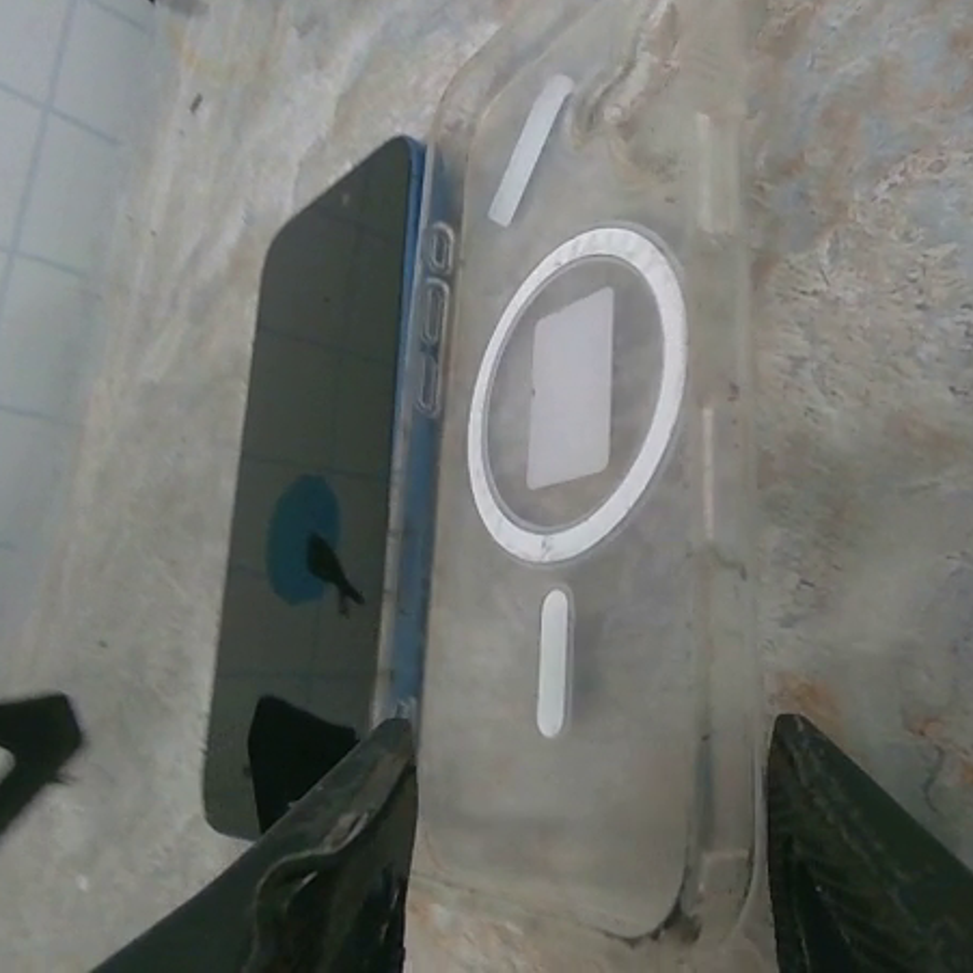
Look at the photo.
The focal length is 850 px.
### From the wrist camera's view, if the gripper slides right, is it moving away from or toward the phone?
Away from

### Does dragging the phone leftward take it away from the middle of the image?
Yes

